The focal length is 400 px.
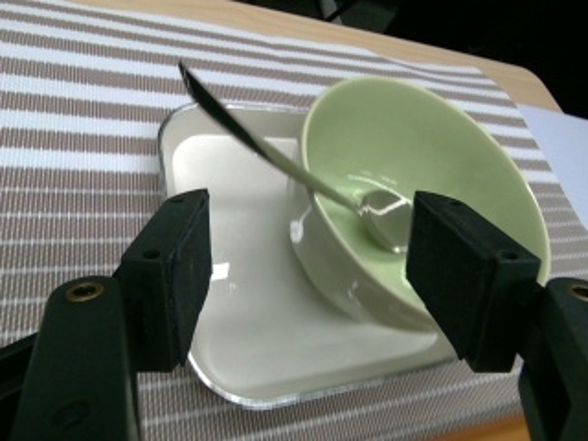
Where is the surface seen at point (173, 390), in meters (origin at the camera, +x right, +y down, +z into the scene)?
(-0.047, 0.066, 0.153)

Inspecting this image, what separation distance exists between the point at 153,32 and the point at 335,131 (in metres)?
0.144

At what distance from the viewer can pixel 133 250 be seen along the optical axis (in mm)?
75

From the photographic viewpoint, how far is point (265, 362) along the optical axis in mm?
171

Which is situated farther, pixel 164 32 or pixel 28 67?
pixel 164 32

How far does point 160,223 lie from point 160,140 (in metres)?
0.112

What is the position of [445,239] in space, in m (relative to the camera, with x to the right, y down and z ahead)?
(0.035, 0.004, 0.092)

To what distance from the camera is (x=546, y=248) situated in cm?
17.5

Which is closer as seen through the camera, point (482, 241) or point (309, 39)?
point (482, 241)

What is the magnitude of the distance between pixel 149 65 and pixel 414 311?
0.199 metres

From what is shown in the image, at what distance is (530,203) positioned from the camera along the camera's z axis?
0.188 metres

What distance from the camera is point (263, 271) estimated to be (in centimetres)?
19.1

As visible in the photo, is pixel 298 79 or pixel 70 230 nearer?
pixel 70 230

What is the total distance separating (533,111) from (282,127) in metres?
0.280

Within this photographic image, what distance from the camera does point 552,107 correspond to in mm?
456

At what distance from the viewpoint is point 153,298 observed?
0.073 metres

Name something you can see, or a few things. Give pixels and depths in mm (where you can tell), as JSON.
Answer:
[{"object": "pale green bowl", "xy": [410, 166], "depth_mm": 221}, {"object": "metal spoon", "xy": [282, 157]}, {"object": "small white square plate", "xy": [245, 304], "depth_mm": 179}]

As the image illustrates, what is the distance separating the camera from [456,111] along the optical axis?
201 millimetres
